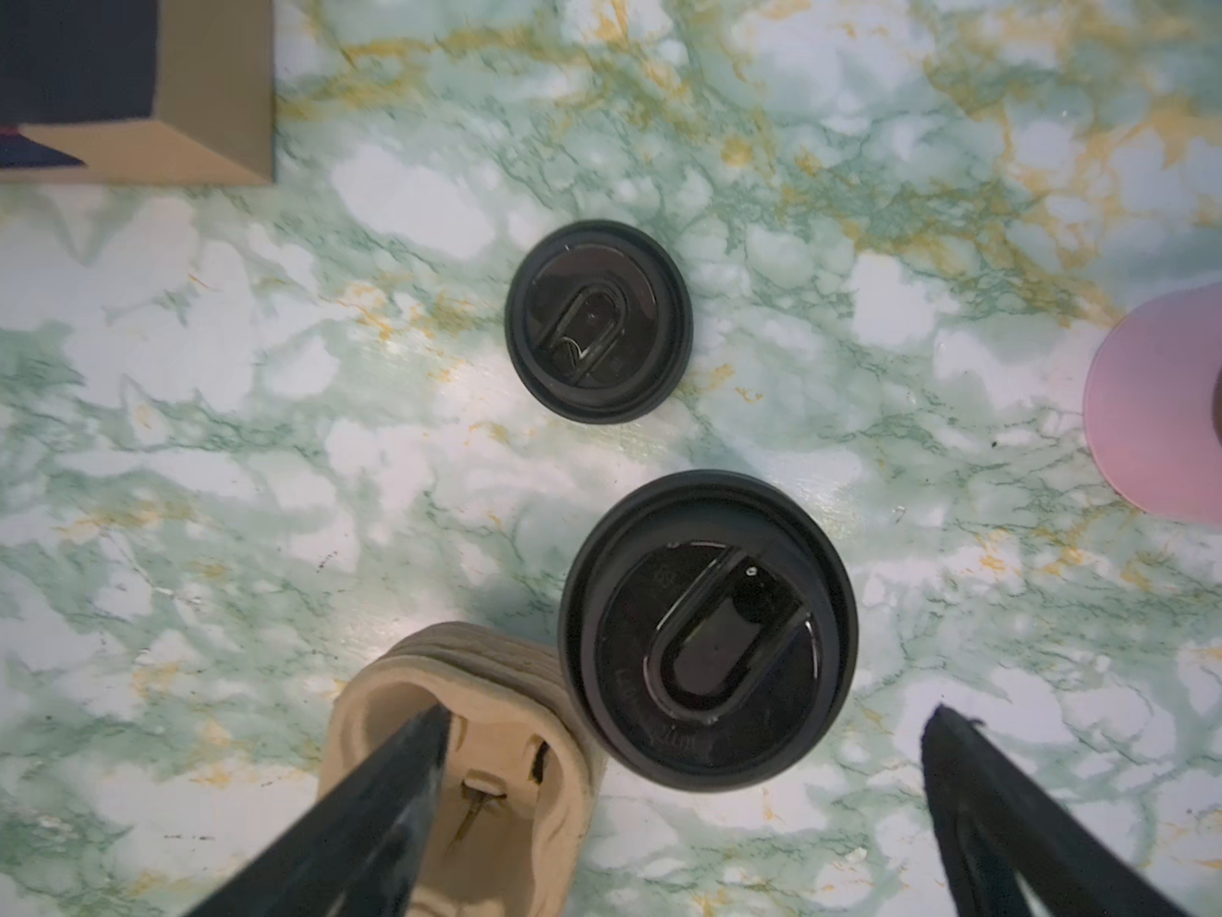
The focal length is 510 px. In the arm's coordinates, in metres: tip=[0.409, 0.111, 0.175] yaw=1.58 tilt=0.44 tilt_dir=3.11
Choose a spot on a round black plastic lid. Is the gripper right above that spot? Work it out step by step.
Round black plastic lid: pixel (708, 626)
Going straight down, the gripper lands at: (668, 649)
Error right in the picture ~ 0.010 m
Error up in the picture ~ 0.006 m
Picture right, in the arm's axes = (cos(yaw), sin(yaw)) = (cos(1.58), sin(1.58)) = (-0.009, 1.000)
Picture up, in the arm's axes = (-sin(yaw), cos(yaw)) = (-1.000, -0.009)
Move = error right * picture right + error up * picture up = 0.010 * (-0.009, 1.000) + 0.006 * (-1.000, -0.009) = (-0.006, 0.010) m
Goal = tip + move = (0.409, 0.111) + (-0.006, 0.010) = (0.403, 0.121) m
Length of the move = sqrt((-0.006)**2 + 0.010**2) = 0.012 m
Lined up (within 0.02 m)? 0.012 < 0.02, so yes
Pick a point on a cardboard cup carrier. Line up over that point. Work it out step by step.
Cardboard cup carrier: pixel (493, 675)
Going straight down, the gripper lands at: (668, 649)
Error right in the picture ~ -0.066 m
Error up in the picture ~ -0.032 m
Picture right, in the arm's axes = (cos(yaw), sin(yaw)) = (cos(1.58), sin(1.58)) = (-0.009, 1.000)
Picture up, in the arm's axes = (-sin(yaw), cos(yaw)) = (-1.000, -0.009)
Move = error right * picture right + error up * picture up = -0.066 * (-0.009, 1.000) + (-0.032) * (-1.000, -0.009) = (0.033, -0.066) m
Goal = tip + move = (0.409, 0.111) + (0.033, -0.066) = (0.442, 0.045) m
Length of the move = sqrt(0.033**2 + (-0.066)**2) = 0.074 m
Lined up before moving (within 0.02 m)? 0.074 >= 0.02, so no
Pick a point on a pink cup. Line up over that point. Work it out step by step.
Pink cup: pixel (1145, 397)
Going straight down, the gripper lands at: (668, 649)
Error right in the picture ~ 0.207 m
Error up in the picture ~ 0.069 m
Picture right, in the arm's axes = (cos(yaw), sin(yaw)) = (cos(1.58), sin(1.58)) = (-0.009, 1.000)
Picture up, in the arm's axes = (-sin(yaw), cos(yaw)) = (-1.000, -0.009)
Move = error right * picture right + error up * picture up = 0.207 * (-0.009, 1.000) + 0.069 * (-1.000, -0.009) = (-0.071, 0.206) m
Goal = tip + move = (0.409, 0.111) + (-0.071, 0.206) = (0.338, 0.317) m
Length of the move = sqrt((-0.071)**2 + 0.206**2) = 0.218 m
Lined up before moving (within 0.02 m)? 0.218 >= 0.02, so no
